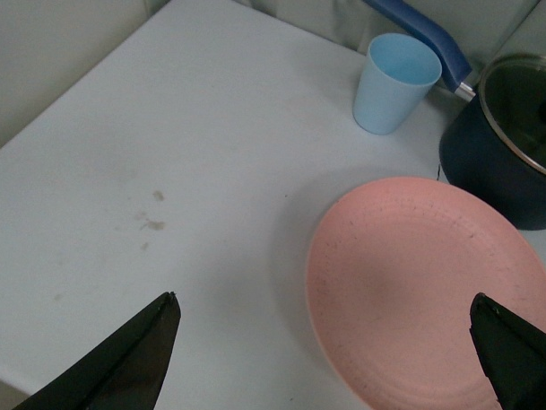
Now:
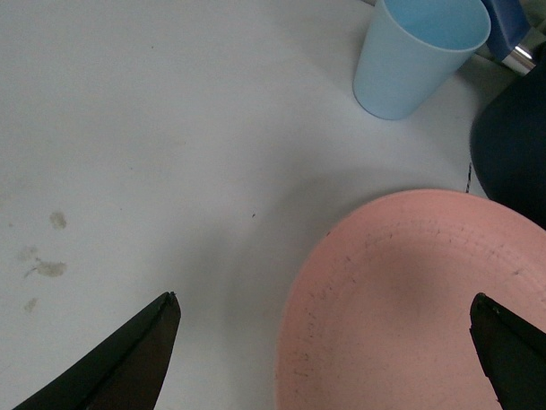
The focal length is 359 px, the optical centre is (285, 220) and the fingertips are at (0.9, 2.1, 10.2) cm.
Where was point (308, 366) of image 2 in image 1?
[326, 288]
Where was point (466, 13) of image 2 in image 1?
[424, 60]
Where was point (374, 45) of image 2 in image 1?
[365, 83]
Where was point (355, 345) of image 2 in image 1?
[357, 278]
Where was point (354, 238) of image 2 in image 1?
[355, 209]
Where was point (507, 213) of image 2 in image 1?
[463, 193]
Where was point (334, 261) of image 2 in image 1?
[342, 223]
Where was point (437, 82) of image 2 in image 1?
[409, 107]
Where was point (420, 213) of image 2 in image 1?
[401, 194]
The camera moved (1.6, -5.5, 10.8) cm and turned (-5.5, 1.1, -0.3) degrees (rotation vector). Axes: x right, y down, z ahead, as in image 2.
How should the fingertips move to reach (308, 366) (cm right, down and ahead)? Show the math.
In image 1: (326, 288)
Lens distortion: small
Without the rotation = (326, 288) rotated by (5.5, -1.1, 0.3) degrees = (318, 253)
Parallax in y = 253 - 366 = -113 px
Pixels from centre = 253 - 220 = 33 px
Depth = (focal length * move down - pixels from centre * move ahead) / parallax = (359 * (-5.5) - 33 * 10.8) / (-113) = (-1974.5 - 356.4) / (-113) = -2330.9 / (-113) = 20.6 cm
Right of the camera = (x - centre x) * depth / focal length = (308 - 285) * 20.6 / 359 = 1.3 cm
Down from the camera = (y - centre y) * depth / focal length = (366 - 220) * 20.6 / 359 = 8.4 cm
Offset = (right, down, depth) - fingertips = (1.3, 8.4, 20.6) - (0.9, 2.1, 10.2) = (0.4, 6.3, 10.4) cm
Between the fingers? no
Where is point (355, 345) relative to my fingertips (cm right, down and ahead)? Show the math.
In image 1: (357, 278)
Lens distortion: small
Without the rotation = (357, 278) rotated by (5.5, -1.1, 0.3) degrees = (349, 243)
Parallax in y = 243 - 345 = -102 px
Pixels from centre = 243 - 220 = 23 px
Depth = (focal length * move down - pixels from centre * move ahead) / parallax = (359 * (-5.5) - 23 * 10.8) / (-102) = (-1974.5 - 248.4) / (-102) = -2222.9 / (-102) = 21.8 cm
Right of the camera = (x - centre x) * depth / focal length = (355 - 285) * 21.8 / 359 = 4.3 cm
Down from the camera = (y - centre y) * depth / focal length = (345 - 220) * 21.8 / 359 = 7.6 cm
Offset = (right, down, depth) - fingertips = (4.3, 7.6, 21.8) - (0.9, 2.1, 10.2) = (3.4, 5.5, 11.6) cm
Between the fingers? no
